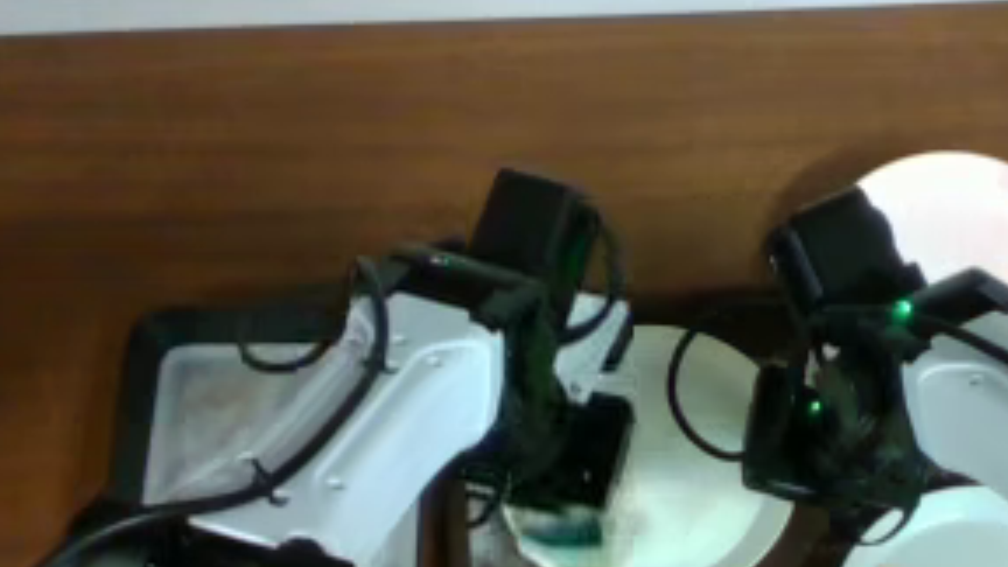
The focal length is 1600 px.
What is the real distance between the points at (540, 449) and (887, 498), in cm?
19.5
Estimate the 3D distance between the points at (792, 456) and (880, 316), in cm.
17.0
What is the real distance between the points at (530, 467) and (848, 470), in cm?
16.6
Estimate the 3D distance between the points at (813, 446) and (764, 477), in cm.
3.3
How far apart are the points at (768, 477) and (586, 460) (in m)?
0.10
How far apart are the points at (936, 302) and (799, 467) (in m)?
0.18
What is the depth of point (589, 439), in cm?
85.6
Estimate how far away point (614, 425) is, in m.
0.86
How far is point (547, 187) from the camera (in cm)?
76.7
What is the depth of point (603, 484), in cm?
84.7
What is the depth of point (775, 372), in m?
0.88
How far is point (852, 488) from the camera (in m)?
0.87
